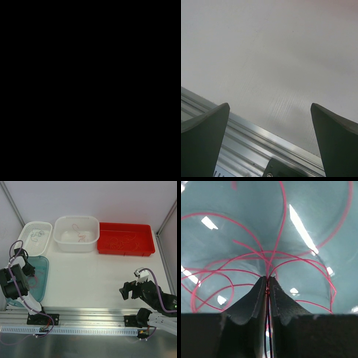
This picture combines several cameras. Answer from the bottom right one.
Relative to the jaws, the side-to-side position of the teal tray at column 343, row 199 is 5.3 cm to the right.
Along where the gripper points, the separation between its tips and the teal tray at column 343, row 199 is 3.0 cm.
